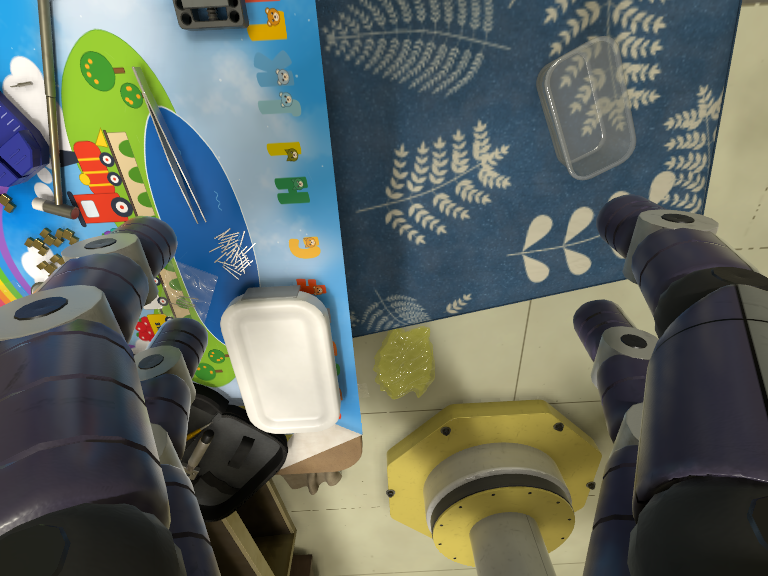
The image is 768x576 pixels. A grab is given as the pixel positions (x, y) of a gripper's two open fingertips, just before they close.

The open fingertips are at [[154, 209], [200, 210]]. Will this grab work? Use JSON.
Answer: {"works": false, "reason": "slips"}

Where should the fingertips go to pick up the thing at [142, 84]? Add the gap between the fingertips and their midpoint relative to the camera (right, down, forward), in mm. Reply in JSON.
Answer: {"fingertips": [[154, 153], [192, 146]], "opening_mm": 30, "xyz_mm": [-163, -106, 291]}

